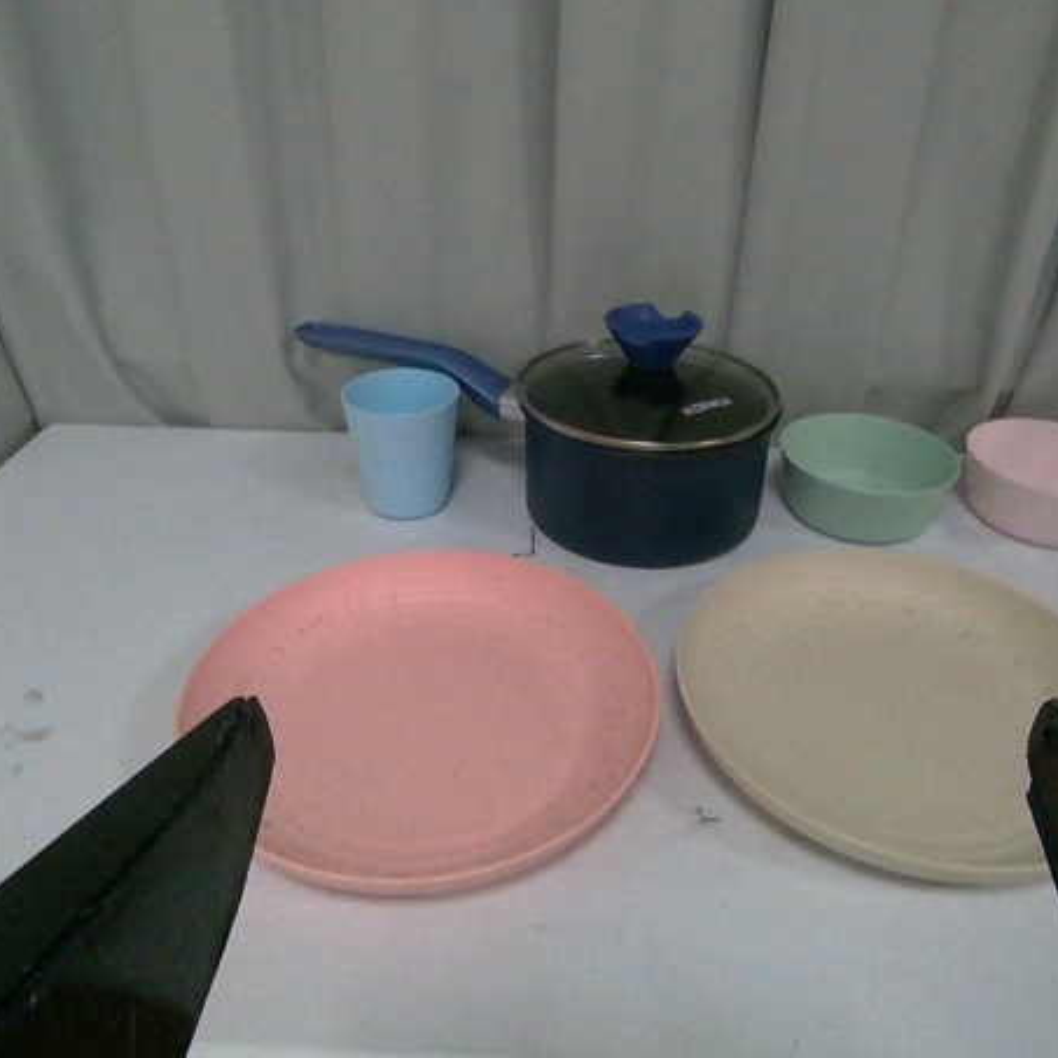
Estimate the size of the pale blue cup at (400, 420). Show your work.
Physical size ≈ 10.2 cm
Opposite edges: (400, 367), (400, 517)
Size in pixels = 517 - 367 = 150 px
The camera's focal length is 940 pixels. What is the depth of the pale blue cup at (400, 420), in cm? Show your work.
Distance = focal length · physical size / size in pixels = 940 · 10.2 / 150 = 63.9 cm
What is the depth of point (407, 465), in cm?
60.0
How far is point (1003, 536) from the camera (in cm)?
62.3
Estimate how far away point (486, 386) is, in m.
0.63
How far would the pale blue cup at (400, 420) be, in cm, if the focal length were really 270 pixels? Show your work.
Distance = focal length · physical size / size in pixels = 270 · 10.2 / 150 = 18.4 cm
